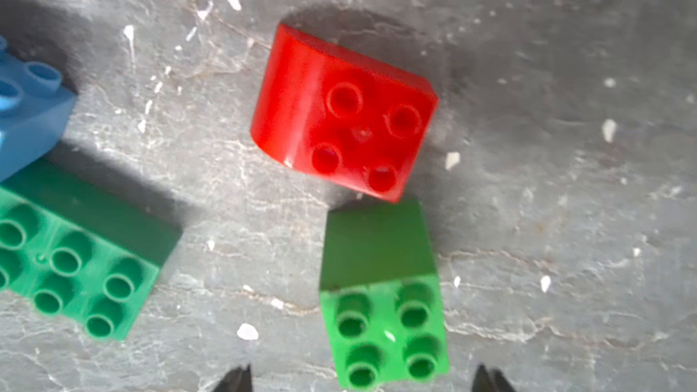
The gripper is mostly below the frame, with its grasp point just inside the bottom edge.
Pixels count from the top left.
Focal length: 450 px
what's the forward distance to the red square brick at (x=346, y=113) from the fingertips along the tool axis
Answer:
4.3 centimetres in the pointing direction.
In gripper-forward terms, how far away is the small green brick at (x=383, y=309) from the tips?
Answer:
About 2.4 centimetres along the axis.
